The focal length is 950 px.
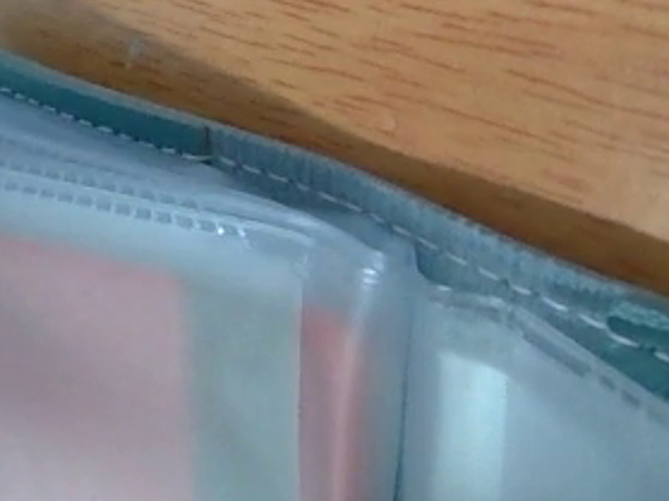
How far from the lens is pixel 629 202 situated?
0.06 meters

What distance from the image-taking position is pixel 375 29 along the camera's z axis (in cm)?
7.5

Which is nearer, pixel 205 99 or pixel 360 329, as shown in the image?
pixel 360 329

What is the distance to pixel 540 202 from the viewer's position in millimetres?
68

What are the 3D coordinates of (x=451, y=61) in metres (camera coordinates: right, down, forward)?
(0.009, -0.014, 0.070)

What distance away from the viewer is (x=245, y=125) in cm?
8.9

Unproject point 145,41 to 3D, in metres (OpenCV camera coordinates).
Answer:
(-0.019, -0.021, 0.097)

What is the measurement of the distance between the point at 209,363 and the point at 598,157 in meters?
0.04

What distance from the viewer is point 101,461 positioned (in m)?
0.10

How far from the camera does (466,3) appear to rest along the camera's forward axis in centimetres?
6.8

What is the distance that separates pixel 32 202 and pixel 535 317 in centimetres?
4.9

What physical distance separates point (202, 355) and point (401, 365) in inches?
0.77

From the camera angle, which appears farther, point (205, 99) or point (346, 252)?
point (205, 99)

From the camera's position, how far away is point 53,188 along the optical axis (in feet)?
0.29

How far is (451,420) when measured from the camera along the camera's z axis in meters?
0.07

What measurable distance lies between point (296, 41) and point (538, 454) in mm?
39

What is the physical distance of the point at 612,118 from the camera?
0.204 feet

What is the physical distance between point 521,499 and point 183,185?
38 mm

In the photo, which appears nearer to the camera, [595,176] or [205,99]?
[595,176]

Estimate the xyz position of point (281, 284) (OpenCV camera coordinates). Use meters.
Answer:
(-0.004, 0.003, 0.076)
